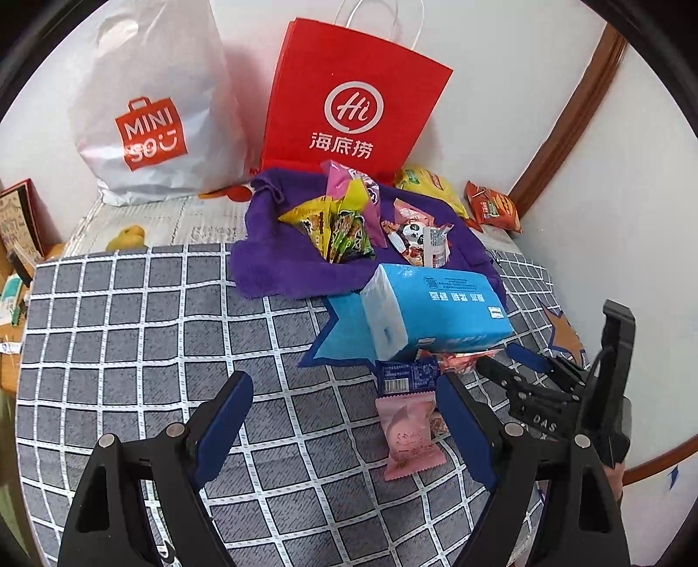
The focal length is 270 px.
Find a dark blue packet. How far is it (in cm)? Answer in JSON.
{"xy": [408, 377], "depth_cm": 21.6}
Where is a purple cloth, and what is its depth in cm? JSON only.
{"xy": [279, 262], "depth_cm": 24.0}
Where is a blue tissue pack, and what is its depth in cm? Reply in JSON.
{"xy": [436, 310], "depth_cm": 23.5}
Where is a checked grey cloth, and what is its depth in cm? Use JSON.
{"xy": [131, 327], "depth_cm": 18.8}
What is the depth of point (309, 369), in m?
0.227
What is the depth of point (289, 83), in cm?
25.3
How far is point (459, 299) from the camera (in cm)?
25.3
